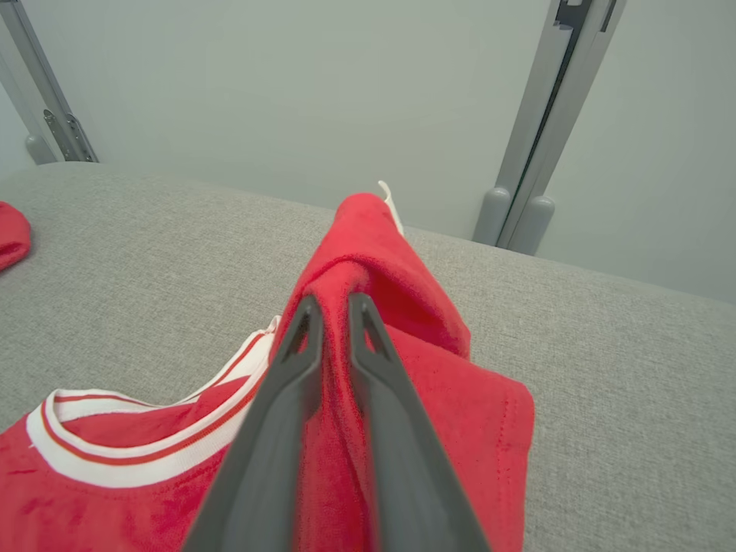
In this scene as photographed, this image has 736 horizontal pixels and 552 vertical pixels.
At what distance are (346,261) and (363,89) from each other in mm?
557

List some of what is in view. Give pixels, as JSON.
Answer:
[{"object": "red cloth", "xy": [368, 245]}]

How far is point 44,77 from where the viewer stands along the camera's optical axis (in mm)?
730

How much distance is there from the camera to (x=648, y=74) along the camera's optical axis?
1.586ft

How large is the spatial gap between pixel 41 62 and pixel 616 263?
1.197m

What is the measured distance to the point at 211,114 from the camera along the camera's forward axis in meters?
0.698

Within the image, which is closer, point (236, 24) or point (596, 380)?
point (596, 380)

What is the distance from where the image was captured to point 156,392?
0.689ft

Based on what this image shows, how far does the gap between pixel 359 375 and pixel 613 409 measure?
0.212 meters

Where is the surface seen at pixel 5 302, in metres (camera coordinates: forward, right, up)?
(0.250, -0.274, -0.020)

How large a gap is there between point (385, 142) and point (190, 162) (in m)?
0.452

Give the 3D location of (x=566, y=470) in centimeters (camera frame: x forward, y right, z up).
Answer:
(20.0, 9.9, -9.8)

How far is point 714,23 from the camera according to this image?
1.418ft

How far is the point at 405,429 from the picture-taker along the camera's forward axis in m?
0.067

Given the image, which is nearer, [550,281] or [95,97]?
[550,281]

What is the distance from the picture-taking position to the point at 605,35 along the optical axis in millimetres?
470

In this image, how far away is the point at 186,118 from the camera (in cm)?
72.0

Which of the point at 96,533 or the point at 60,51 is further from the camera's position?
the point at 60,51
